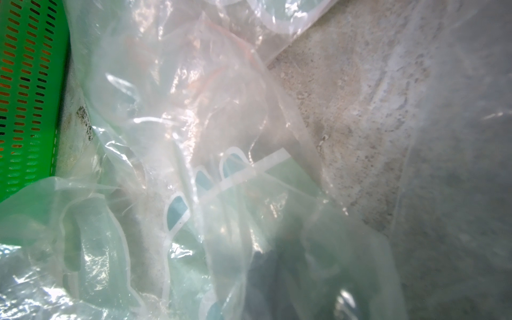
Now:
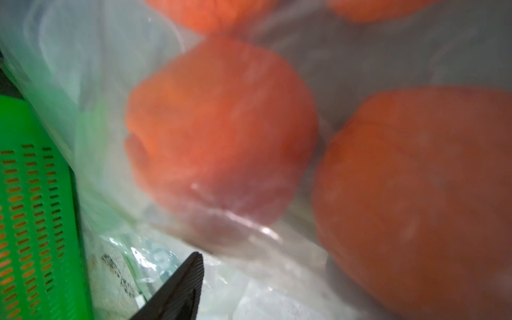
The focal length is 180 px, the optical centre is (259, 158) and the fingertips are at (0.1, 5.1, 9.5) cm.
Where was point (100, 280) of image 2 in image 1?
[70, 139]
